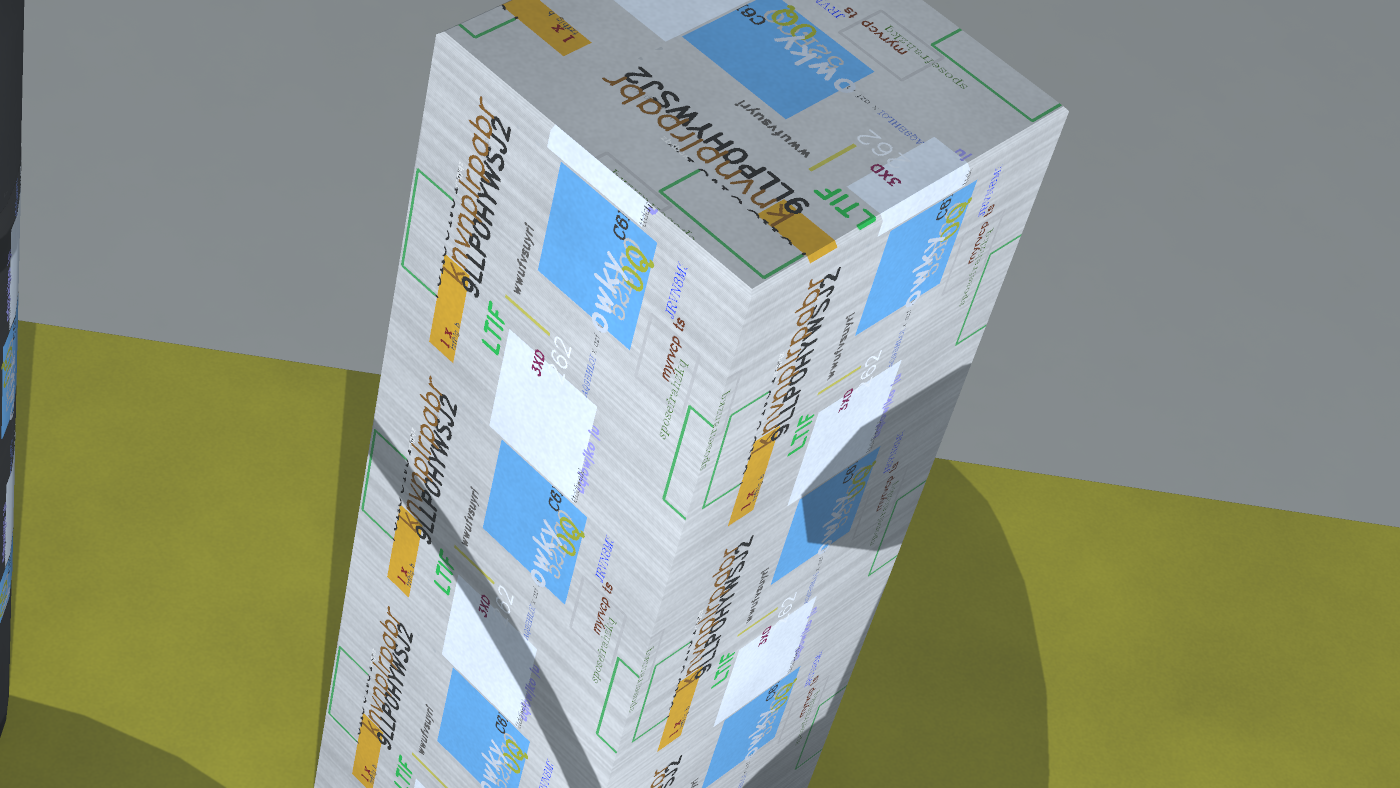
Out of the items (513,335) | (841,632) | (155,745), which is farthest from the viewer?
(155,745)

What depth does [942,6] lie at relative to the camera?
6.307ft

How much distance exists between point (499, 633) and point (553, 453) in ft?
0.163

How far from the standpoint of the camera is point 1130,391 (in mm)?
1689

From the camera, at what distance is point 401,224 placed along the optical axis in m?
1.663

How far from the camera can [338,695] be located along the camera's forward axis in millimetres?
524

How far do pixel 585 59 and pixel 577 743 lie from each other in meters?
0.125

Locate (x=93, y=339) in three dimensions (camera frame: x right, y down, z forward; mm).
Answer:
(-140, -13, 625)

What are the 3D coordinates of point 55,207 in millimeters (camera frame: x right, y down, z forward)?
(-383, -111, 1615)

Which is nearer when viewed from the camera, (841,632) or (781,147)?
(781,147)

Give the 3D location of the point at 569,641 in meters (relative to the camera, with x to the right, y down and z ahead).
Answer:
(-0.022, 0.042, 0.456)

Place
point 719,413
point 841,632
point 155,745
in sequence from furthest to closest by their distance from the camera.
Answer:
point 155,745
point 841,632
point 719,413

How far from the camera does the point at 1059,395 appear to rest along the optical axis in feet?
5.491

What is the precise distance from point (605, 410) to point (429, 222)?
0.043 m

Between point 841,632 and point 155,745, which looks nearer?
point 841,632

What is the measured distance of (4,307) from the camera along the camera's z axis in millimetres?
455

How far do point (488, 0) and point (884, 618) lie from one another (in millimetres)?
1267

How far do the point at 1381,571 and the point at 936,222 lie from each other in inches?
11.05

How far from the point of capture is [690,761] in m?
0.492

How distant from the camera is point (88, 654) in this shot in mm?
565

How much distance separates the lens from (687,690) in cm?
46.7

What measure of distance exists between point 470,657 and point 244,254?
1.168 metres

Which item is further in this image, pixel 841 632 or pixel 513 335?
pixel 841 632
